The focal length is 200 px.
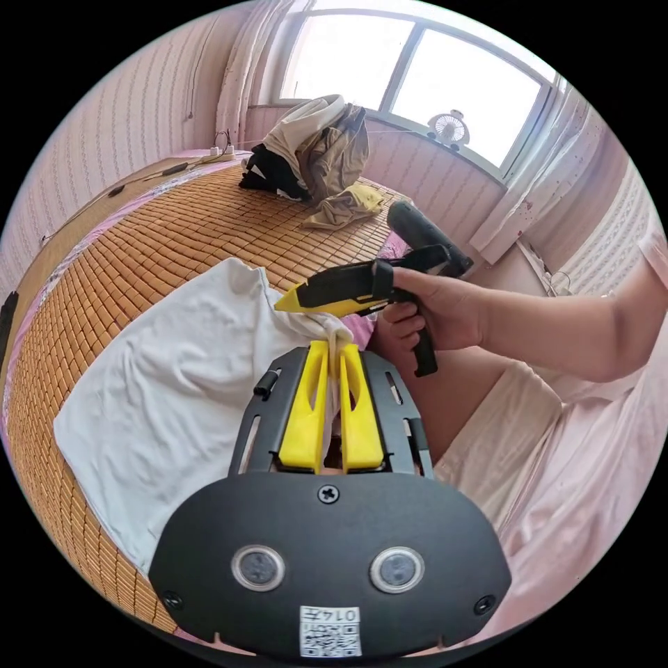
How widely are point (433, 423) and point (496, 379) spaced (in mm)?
96

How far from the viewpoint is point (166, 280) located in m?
0.279

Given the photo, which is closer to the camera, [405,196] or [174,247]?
[174,247]

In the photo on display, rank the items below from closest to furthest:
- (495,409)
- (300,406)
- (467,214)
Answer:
1. (300,406)
2. (495,409)
3. (467,214)

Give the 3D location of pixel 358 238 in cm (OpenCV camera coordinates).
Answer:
(5.3, -26.8, 47.2)

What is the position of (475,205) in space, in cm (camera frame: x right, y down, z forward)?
(104.0, -102.4, 105.3)

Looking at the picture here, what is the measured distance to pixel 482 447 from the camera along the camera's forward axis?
16.5 cm

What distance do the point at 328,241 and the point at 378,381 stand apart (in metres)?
0.430

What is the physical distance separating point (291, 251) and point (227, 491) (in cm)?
41.8

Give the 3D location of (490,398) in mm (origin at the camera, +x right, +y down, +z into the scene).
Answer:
(178, 67, 184)

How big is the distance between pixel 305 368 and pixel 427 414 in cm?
20.2

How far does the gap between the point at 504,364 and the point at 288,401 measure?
25.3 cm

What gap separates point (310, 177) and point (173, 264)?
1.395 feet

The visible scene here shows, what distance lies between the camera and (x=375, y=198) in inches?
21.36

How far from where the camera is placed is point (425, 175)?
105.9 centimetres

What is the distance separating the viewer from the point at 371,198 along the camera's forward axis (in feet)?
1.717

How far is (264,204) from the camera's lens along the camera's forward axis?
47.9 centimetres

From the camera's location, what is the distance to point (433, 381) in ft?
0.774

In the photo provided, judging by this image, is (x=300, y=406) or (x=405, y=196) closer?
(x=300, y=406)

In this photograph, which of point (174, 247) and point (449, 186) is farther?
point (449, 186)

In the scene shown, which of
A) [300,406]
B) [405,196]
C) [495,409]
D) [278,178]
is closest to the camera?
[300,406]

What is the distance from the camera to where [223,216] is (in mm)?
417

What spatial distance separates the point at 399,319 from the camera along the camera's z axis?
187 mm
